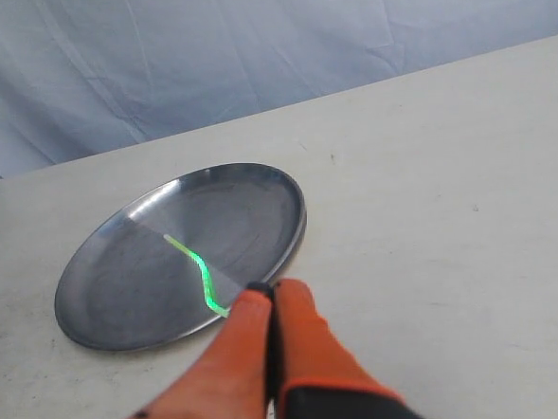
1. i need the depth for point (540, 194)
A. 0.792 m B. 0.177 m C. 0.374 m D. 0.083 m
C. 0.374 m
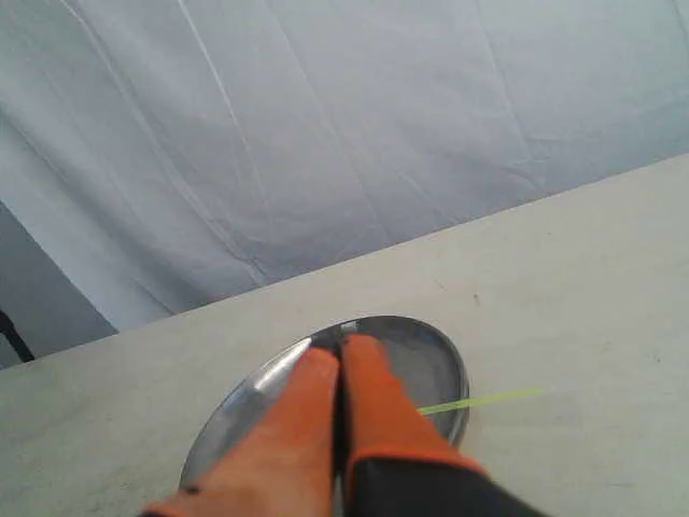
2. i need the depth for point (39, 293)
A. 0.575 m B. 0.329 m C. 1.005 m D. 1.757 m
C. 1.005 m
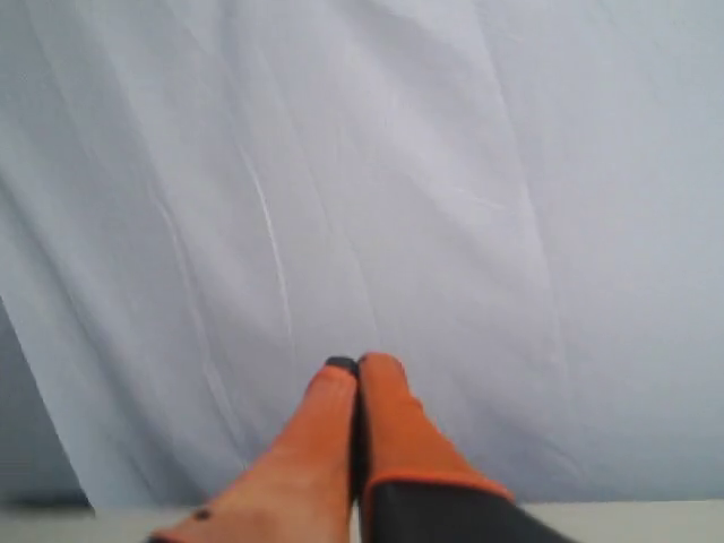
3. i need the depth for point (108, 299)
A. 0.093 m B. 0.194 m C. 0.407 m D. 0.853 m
D. 0.853 m
